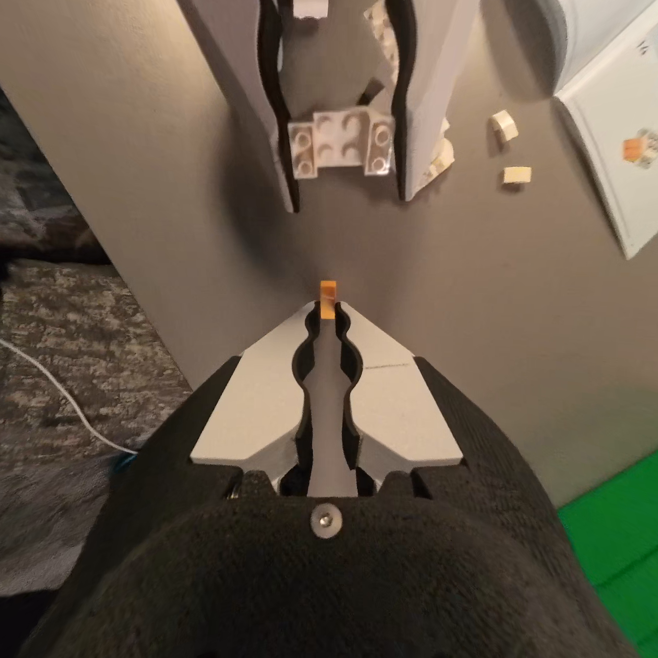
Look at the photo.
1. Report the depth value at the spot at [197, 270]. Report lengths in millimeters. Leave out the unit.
142
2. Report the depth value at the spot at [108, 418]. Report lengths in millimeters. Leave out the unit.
251
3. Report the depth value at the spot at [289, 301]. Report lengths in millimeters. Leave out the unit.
155
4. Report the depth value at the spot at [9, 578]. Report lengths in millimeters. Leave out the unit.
857
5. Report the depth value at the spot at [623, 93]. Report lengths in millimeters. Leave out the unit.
169
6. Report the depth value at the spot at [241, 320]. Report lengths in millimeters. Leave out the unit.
151
